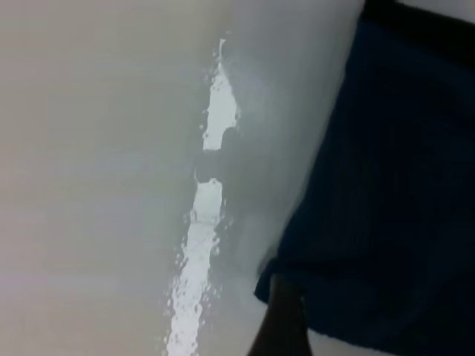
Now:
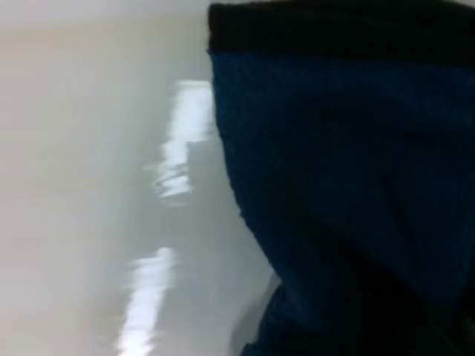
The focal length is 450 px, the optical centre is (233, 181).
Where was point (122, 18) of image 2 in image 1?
out of view
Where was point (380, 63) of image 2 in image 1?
out of view
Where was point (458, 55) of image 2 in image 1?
out of view
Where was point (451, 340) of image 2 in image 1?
on the gripper
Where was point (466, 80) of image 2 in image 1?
out of view
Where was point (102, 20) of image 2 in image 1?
out of view
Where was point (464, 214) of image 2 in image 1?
out of view
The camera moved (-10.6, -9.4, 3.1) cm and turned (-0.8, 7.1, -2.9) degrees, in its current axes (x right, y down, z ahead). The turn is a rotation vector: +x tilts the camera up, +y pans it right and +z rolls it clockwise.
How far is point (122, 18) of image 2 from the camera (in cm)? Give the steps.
Match in image 1: out of view, so can't triangulate
Estimated depth ≈ 11.6 cm
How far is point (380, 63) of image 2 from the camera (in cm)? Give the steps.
Match in image 1: out of view, so can't triangulate
Estimated depth ≈ 11.5 cm
